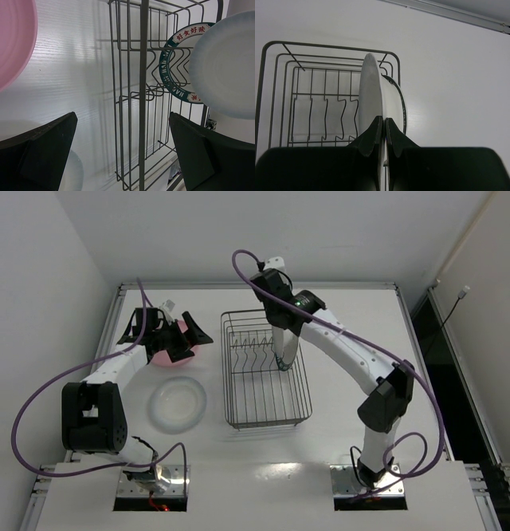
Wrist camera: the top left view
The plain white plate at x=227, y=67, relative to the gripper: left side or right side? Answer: right
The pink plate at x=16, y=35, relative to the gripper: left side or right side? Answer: left
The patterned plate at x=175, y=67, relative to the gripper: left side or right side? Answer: right
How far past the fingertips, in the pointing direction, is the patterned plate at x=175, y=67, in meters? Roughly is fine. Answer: 0.21 meters
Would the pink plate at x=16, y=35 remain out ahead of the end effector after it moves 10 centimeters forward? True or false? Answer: false
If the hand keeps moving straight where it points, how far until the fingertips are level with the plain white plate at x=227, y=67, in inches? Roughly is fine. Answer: 5 inches
